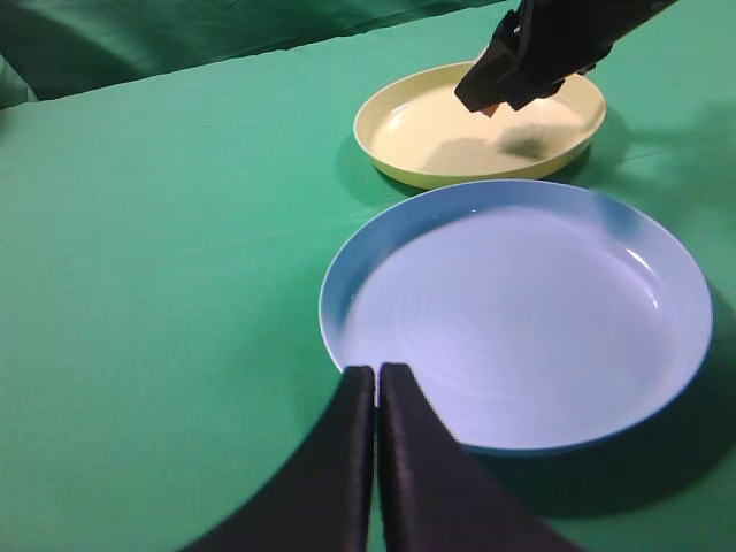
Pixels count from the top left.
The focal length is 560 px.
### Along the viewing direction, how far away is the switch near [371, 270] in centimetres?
Not visible

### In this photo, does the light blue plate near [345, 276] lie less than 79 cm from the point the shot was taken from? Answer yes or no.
Yes

